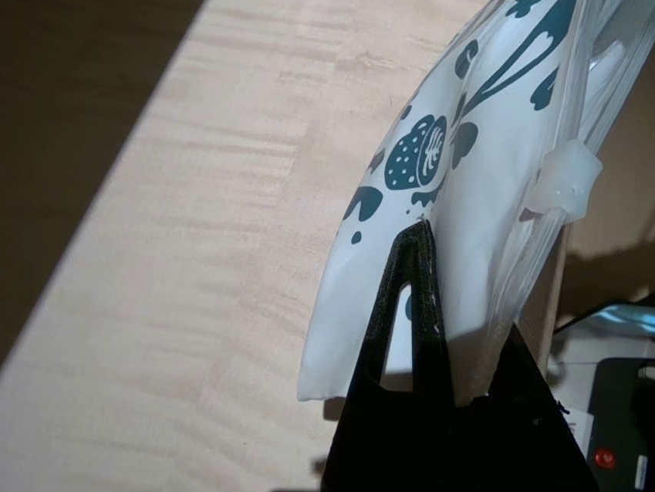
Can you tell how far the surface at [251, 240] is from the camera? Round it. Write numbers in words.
Twenty-three centimetres.

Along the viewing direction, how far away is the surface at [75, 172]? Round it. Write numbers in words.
Twenty-five centimetres.

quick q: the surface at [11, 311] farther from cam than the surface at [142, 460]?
Yes.

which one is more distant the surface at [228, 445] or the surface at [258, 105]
The surface at [258, 105].

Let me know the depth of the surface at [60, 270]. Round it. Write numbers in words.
Twenty-three centimetres.

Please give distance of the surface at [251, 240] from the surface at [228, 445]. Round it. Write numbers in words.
Eight centimetres.

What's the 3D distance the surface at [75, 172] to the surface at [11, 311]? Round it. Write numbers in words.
Seven centimetres.

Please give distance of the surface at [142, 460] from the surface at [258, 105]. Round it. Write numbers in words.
Sixteen centimetres.

